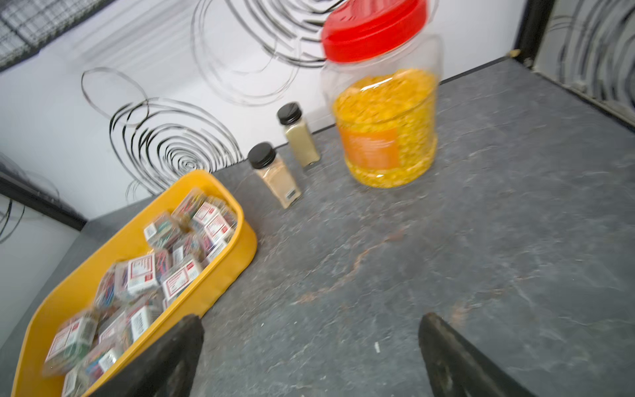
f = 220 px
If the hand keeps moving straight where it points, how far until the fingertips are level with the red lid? 17.9 cm
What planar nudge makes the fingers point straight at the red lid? right by 5.0 cm / up by 12.7 cm
